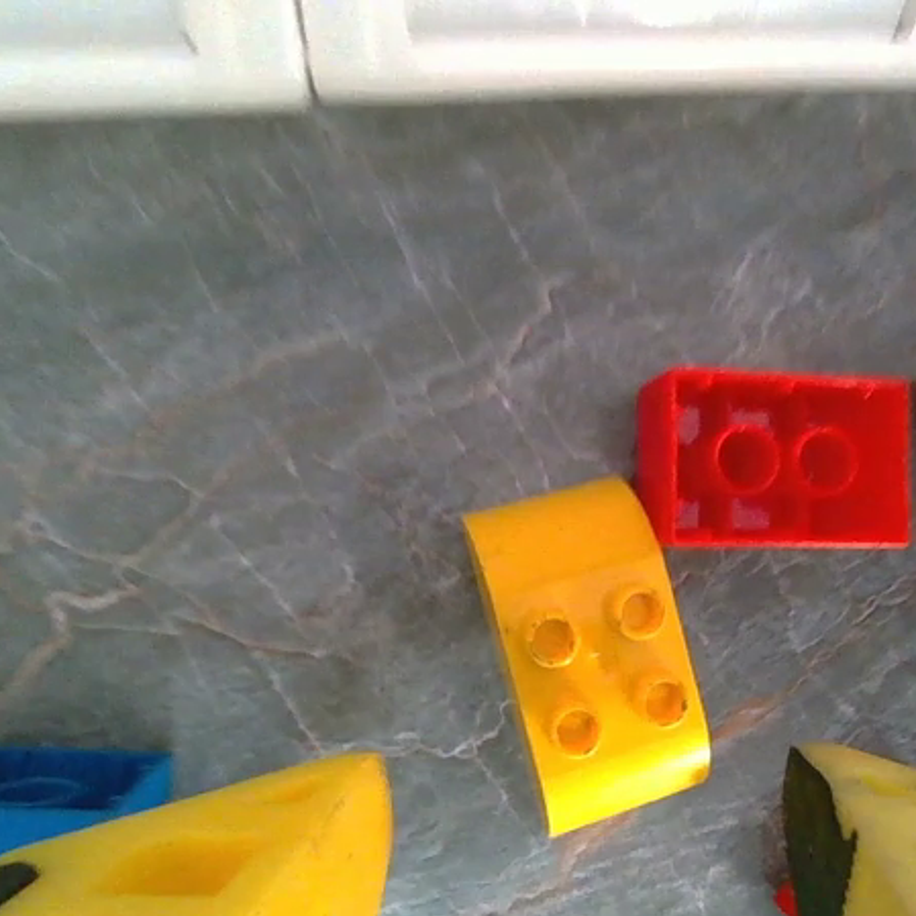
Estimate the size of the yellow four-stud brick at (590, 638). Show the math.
True size ~ 5.9 cm
Opposite edges: (550, 494), (638, 806)
Apparent size = sqrt((638 - 550)**2 + (806 - 494)**2) = 324 px
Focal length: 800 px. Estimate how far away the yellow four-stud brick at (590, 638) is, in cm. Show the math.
Distance = focal length * true size / apparent size = 800 * 5.9 / 324 = 14.6 cm
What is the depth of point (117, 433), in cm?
14.3
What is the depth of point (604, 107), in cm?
16.6
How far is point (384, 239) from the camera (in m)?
0.15
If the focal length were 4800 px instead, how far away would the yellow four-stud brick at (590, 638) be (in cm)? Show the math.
Distance = focal length * true size / apparent size = 4800 * 5.9 / 324 = 87.4 cm
